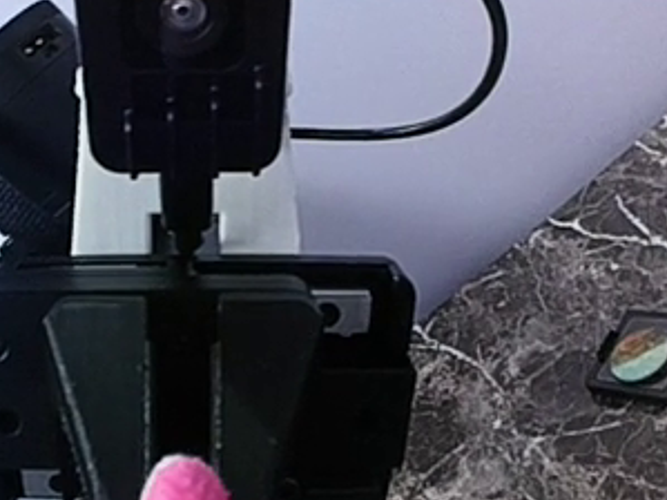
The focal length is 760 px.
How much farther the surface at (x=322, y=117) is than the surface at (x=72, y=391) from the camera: 54 cm.
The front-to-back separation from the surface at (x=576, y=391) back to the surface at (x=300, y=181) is 17 cm.
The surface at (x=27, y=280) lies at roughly 15 cm from the camera.
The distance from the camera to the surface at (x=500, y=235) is 73 cm.
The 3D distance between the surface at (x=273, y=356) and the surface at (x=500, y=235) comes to 62 cm.
